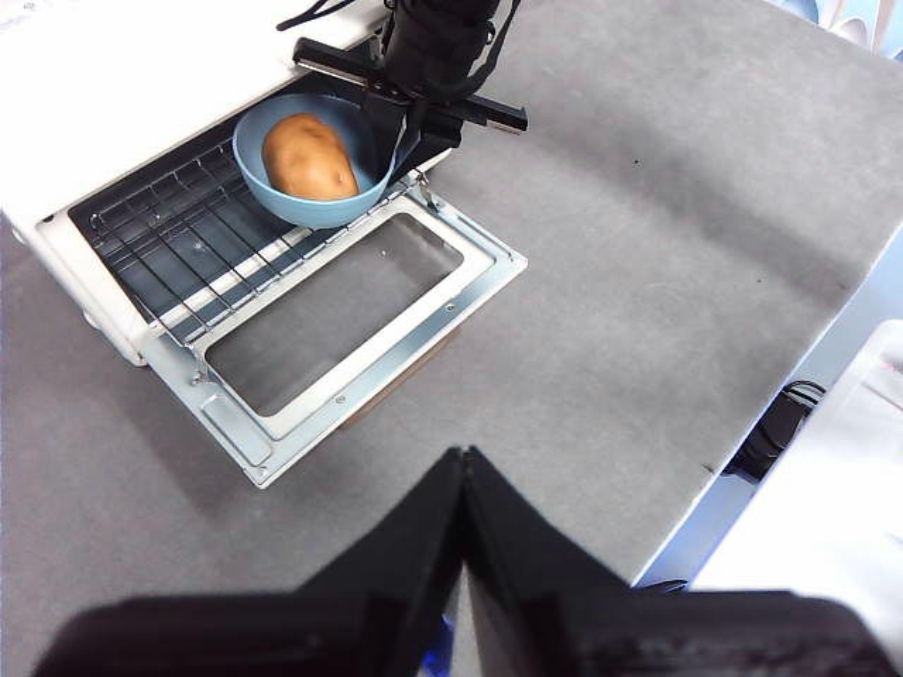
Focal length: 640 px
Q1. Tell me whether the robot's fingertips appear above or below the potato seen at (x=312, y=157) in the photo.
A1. Below

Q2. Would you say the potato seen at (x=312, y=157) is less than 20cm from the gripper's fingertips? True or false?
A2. False

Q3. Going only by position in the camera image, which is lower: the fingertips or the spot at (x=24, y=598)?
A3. The spot at (x=24, y=598)

